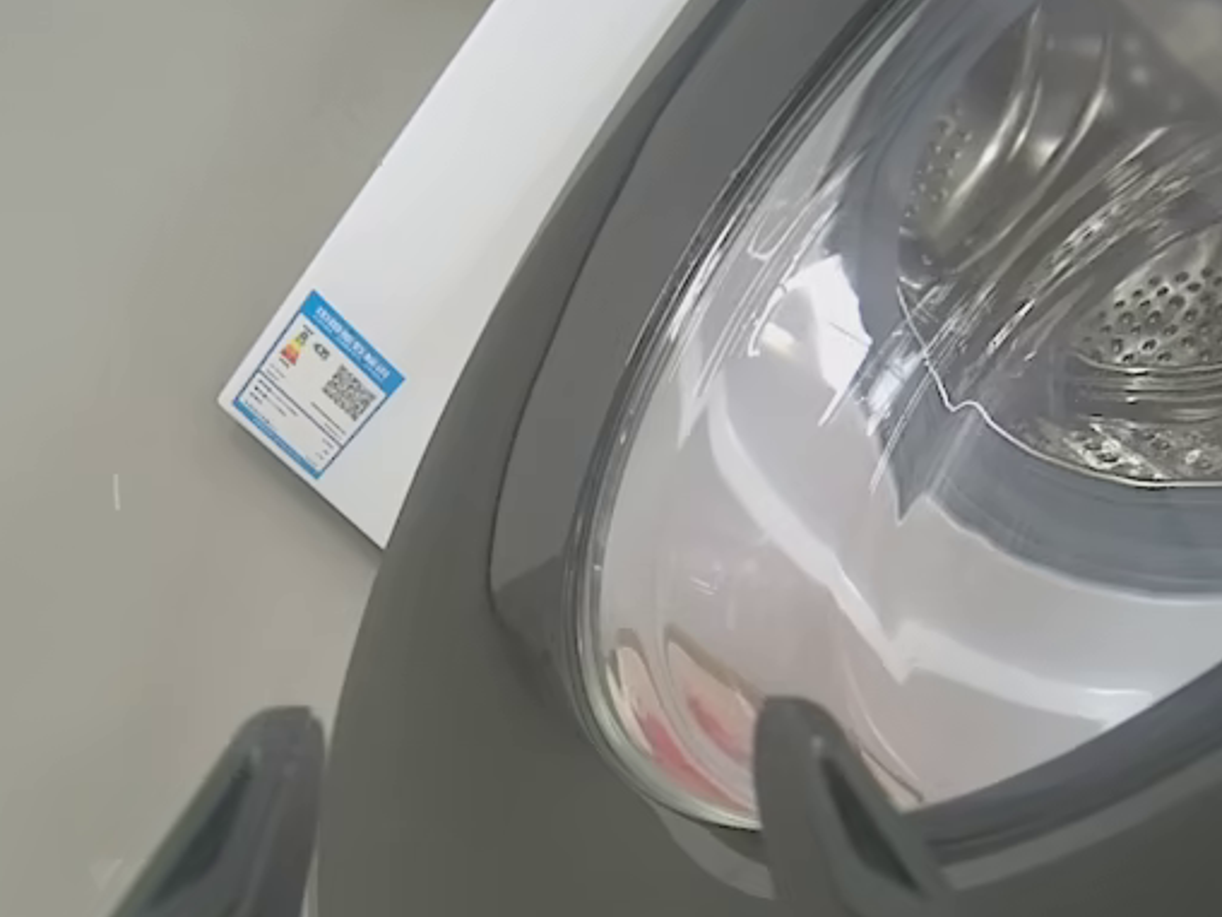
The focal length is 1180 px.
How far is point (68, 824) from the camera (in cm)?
56.9
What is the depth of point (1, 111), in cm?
74.3
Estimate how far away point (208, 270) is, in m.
0.78
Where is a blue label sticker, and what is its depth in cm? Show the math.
Pixel: (316, 386)
Edge pixels: (270, 347), (360, 427)
Apparent size = sqrt((360 - 270)**2 + (427 - 347)**2) = 120 px
Actual size ~ 6.8 cm
Depth = focal length * actual size / apparent size = 1180 * 6.8 / 120 = 66.9 cm
